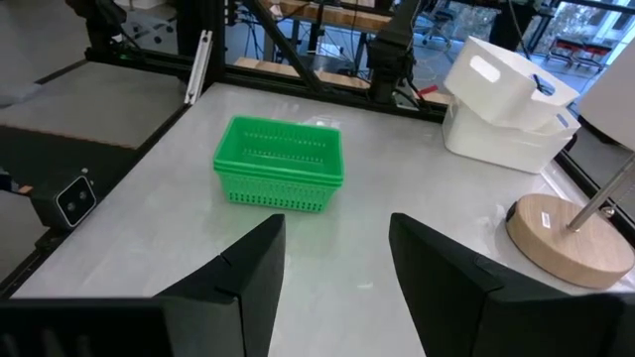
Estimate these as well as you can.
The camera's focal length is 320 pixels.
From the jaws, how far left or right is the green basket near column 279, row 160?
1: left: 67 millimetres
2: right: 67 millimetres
1
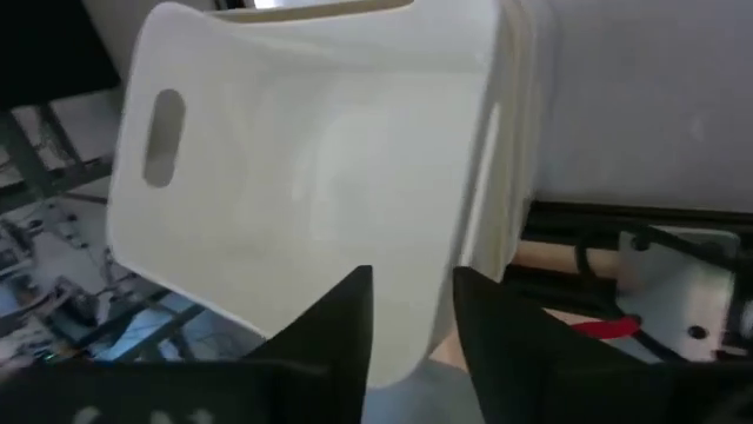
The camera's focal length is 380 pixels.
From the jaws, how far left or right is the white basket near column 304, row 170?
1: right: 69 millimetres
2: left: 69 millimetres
2
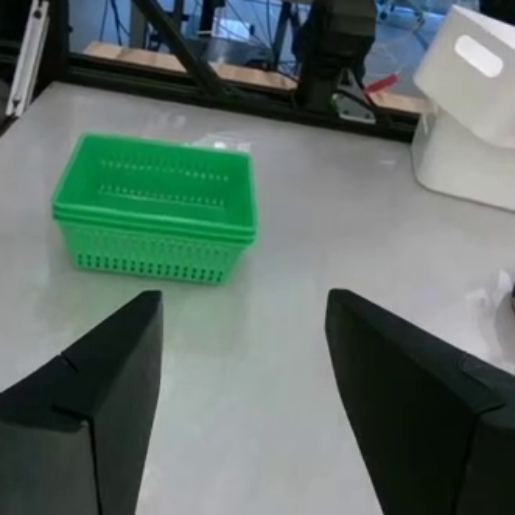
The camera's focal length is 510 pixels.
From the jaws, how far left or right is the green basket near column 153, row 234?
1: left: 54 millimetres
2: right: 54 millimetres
1
